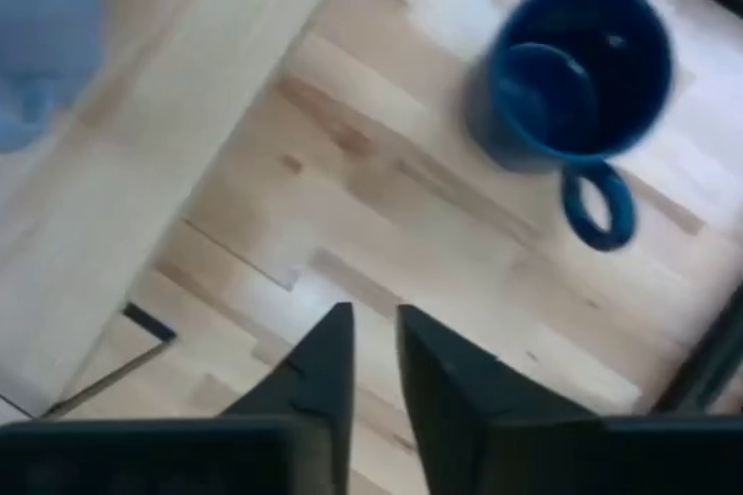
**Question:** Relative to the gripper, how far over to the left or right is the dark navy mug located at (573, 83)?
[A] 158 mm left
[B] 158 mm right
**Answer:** B

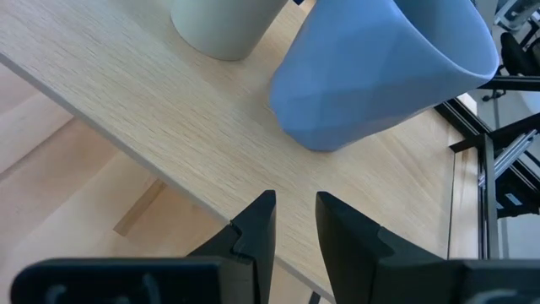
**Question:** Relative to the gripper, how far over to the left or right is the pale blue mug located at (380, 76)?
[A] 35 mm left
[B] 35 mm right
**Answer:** B

